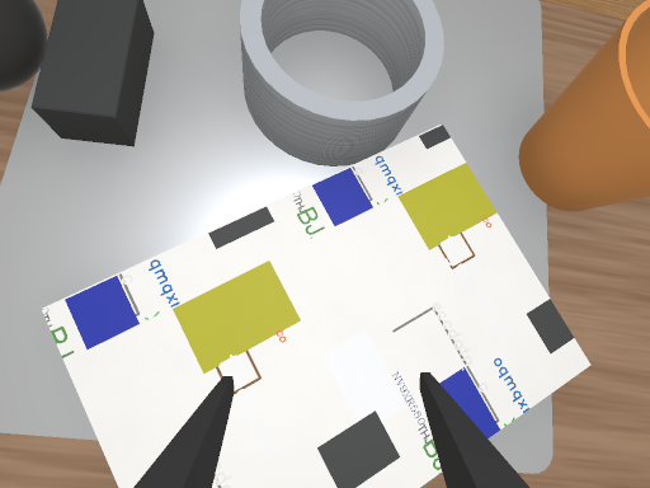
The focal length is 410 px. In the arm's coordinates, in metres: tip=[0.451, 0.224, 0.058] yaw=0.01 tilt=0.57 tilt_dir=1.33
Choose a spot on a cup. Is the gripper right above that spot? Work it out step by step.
Cup: pixel (597, 127)
Where the gripper would land: (314, 374)
Error right in the image ≈ 0.117 m
Error up in the image ≈ 0.102 m
Image right, in the arm's axes = (cos(yaw), sin(yaw)) = (cos(0.01), sin(0.01)) = (1.000, 0.010)
Image up, in the arm's axes = (-sin(yaw), cos(yaw)) = (-0.010, 1.000)
Move = error right × image right + error up × image up = 0.117 × (1.000, 0.010) + 0.102 × (-0.010, 1.000) = (0.116, 0.103) m
New position = tip + move = (0.451, 0.224) + (0.116, 0.103) = (0.567, 0.327) m
Distance to move = √(0.116² + 0.103²) = 0.155 m
Lined up (within 0.02 m)? 0.155 ≥ 0.02, so no
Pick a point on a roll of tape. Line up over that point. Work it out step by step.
Roll of tape: pixel (329, 120)
Where the gripper would land: (314, 374)
Error right in the image ≈ 0.003 m
Error up in the image ≈ 0.107 m
Image right, in the arm's axes = (cos(yaw), sin(yaw)) = (cos(0.01), sin(0.01)) = (1.000, 0.010)
Image up, in the arm's axes = (-sin(yaw), cos(yaw)) = (-0.010, 1.000)
Move = error right × image right + error up × image up = 0.003 × (1.000, 0.010) + 0.107 × (-0.010, 1.000) = (0.002, 0.107) m
New position = tip + move = (0.451, 0.224) + (0.002, 0.107) = (0.453, 0.331) m
Distance to move = √(0.002² + 0.107²) = 0.107 m
Lined up before the move (within 0.02 m)? 0.107 ≥ 0.02, so no
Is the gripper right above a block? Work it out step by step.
Block: pixel (95, 70)
Where the gripper would land: (314, 374)
Error right in the image ≈ -0.099 m
Error up in the image ≈ 0.134 m
Image right, in the arm's axes = (cos(yaw), sin(yaw)) = (cos(0.01), sin(0.01)) = (1.000, 0.010)
Image up, in the arm's axes = (-sin(yaw), cos(yaw)) = (-0.010, 1.000)
Move = error right × image right + error up × image up = -0.099 × (1.000, 0.010) + 0.134 × (-0.010, 1.000) = (-0.100, 0.133) m
New position = tip + move = (0.451, 0.224) + (-0.100, 0.133) = (0.351, 0.357) m
Distance to move = √((-0.100)² + 0.133²) = 0.166 m
Lined up (within 0.02 m)? 0.166 ≥ 0.02, so no
